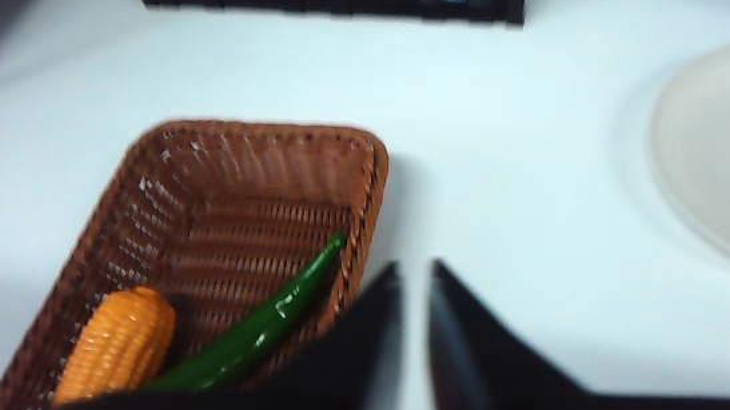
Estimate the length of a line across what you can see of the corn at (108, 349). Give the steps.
Real size ≈ 4.8 cm
Opposite edges: (81, 336), (157, 372)
Apparent size = √((157 − 81)² + (372 − 336)²) = 84 px
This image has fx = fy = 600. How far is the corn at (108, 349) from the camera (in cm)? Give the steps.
Depth = focal length × real size ÷ apparent size = 600 × 4.8 ÷ 84 = 34.3 cm
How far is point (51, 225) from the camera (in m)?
0.495
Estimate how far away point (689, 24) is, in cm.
52.0
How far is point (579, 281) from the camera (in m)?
0.402
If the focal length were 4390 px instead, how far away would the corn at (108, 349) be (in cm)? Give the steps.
Depth = focal length × real size ÷ apparent size = 4390 × 4.8 ÷ 84 = 250.9 cm
